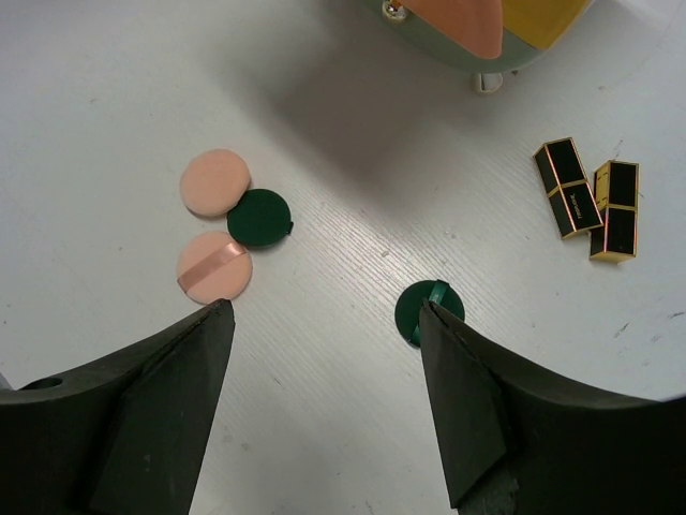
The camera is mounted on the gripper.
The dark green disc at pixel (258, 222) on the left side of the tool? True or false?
true
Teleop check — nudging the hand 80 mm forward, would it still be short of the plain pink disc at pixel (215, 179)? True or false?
true
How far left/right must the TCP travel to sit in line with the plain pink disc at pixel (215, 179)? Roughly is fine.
100 mm left
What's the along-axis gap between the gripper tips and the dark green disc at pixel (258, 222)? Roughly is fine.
about 157 mm
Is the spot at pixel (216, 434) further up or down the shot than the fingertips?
down
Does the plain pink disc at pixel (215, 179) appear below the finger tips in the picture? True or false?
false
